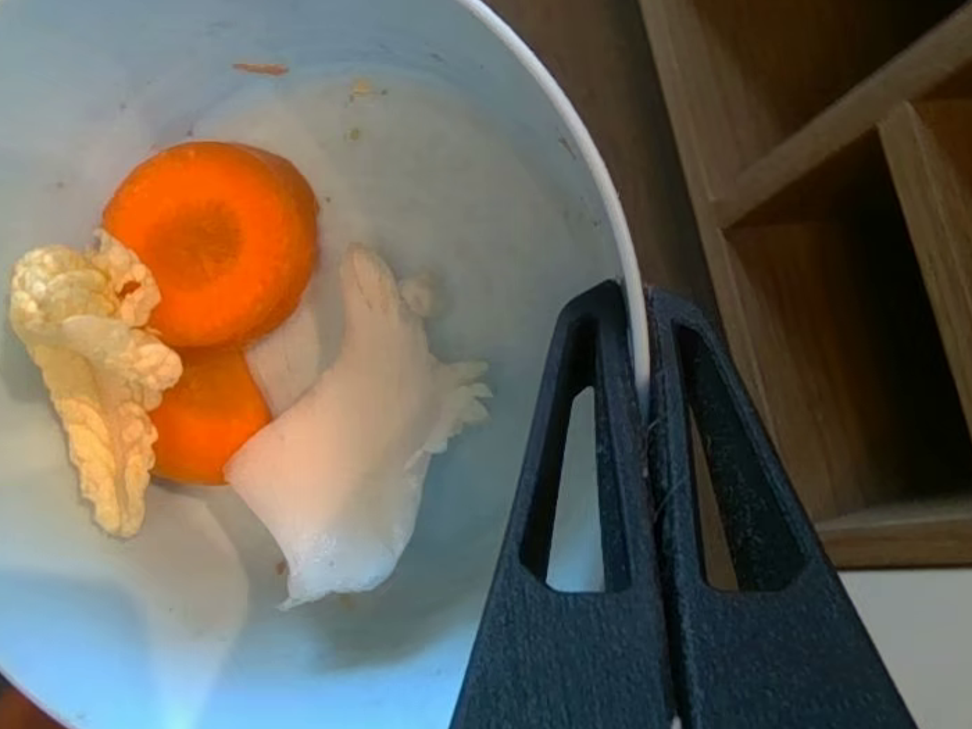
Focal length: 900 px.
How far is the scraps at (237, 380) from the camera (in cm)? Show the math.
True size ≈ 7.6 cm
Endpoints: (82, 253), (414, 526)
Size in pixels = sqrt((414 - 82)^2 + (526 - 253)^2) = 430 px
Distance = focal length * true size / size in pixels = 900 * 7.6 / 430 = 15.9 cm
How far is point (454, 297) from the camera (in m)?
0.16
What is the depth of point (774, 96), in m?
0.54
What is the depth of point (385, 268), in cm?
16.2
